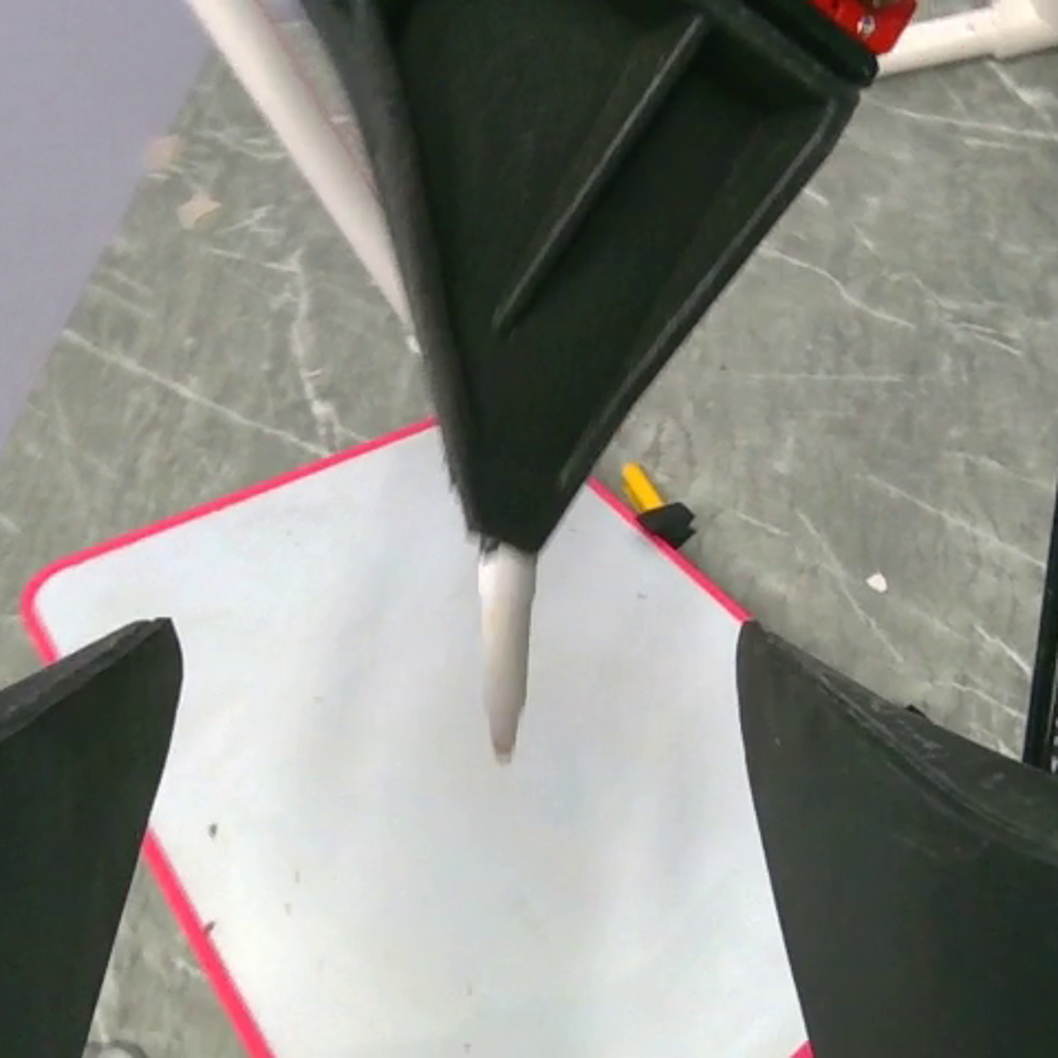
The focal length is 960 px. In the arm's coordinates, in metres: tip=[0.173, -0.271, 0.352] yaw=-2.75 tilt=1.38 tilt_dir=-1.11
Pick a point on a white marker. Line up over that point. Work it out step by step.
White marker: at (508, 567)
Where the gripper would land: (505, 692)
Gap right in the picture ~ 0.007 m
Gap up in the picture ~ 0.015 m
Picture right, in the arm's axes = (cos(yaw), sin(yaw)) = (cos(-2.75), sin(-2.75)) = (-0.924, -0.382)
Picture up, in the arm's axes = (-sin(yaw), cos(yaw)) = (0.382, -0.924)
Move = gap right * picture right + gap up * picture up = 0.007 * (-0.924, -0.382) + 0.015 * (0.382, -0.924) = (-0.001, -0.017) m
Goal = tip + move = (0.173, -0.271) + (-0.001, -0.017) = (0.172, -0.288) m
Length of the move = sqrt((-0.001)**2 + (-0.017)**2) = 0.017 m
Lined up before the move (within 0.02 m)? 0.017 < 0.02, so yes
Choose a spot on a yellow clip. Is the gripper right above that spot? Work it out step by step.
Yellow clip: at (644, 497)
Where the gripper would land: (505, 692)
Gap right in the picture ~ -0.021 m (measured in the arm's xy plane; from this camera angle, the point appears right of the landing spot)
Gap up in the picture ~ 0.204 m
Picture right, in the arm's axes = (cos(yaw), sin(yaw)) = (cos(-2.75), sin(-2.75)) = (-0.924, -0.382)
Picture up, in the arm's axes = (-sin(yaw), cos(yaw)) = (0.382, -0.924)
Move = gap right * picture right + gap up * picture up = -0.021 * (-0.924, -0.382) + 0.204 * (0.382, -0.924) = (0.097, -0.180) m
Goal = tip + move = (0.173, -0.271) + (0.097, -0.180) = (0.270, -0.451) m
Length of the move = sqrt(0.097**2 + (-0.180)**2) = 0.204 m
Lined up (within 0.02 m)? 0.204 >= 0.02, so no
